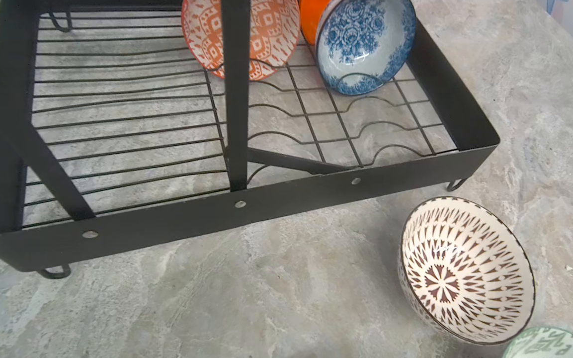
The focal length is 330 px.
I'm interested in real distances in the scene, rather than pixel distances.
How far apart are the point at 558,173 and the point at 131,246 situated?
1.583 ft

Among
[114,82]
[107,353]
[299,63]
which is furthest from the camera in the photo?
[299,63]

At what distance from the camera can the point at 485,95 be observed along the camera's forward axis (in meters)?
0.450

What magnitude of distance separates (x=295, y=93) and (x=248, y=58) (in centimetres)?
24.5

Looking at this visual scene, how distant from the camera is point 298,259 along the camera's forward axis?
0.976 feet

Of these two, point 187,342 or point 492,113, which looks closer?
point 187,342

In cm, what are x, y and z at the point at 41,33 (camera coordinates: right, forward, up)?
(-25.8, 40.9, 14.5)

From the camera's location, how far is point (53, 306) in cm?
26.5

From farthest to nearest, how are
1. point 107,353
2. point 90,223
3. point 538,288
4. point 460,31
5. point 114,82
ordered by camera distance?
point 460,31
point 114,82
point 538,288
point 107,353
point 90,223

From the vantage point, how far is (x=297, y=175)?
0.342 metres

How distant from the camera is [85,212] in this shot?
0.743 ft

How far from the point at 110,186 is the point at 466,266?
0.328 m

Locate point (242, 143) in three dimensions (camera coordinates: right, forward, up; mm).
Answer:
(-25, 211, 20)

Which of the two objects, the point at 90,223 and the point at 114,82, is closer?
the point at 90,223

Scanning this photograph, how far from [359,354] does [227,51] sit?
227 mm

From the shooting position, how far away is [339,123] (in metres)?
0.388

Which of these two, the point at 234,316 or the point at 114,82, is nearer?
the point at 234,316

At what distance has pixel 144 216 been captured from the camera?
23.8 centimetres

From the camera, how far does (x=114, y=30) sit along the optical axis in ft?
1.384

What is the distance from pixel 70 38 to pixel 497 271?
1.612 ft

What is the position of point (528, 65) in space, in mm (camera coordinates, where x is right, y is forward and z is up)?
(400, 504, 176)

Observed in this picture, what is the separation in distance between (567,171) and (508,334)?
29.2 centimetres

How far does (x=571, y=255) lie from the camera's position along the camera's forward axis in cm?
32.3
